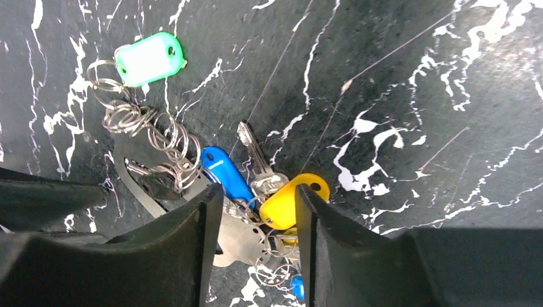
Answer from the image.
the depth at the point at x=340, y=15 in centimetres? 11.0 cm
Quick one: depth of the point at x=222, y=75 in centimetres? 14.5 cm
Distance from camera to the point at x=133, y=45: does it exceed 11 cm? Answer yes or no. yes
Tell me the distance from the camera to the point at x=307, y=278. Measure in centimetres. 11.0 cm
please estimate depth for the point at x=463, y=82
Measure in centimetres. 10.3 cm
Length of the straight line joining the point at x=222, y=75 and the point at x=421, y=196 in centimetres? 11.4 cm
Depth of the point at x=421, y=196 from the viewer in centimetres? 12.9 cm
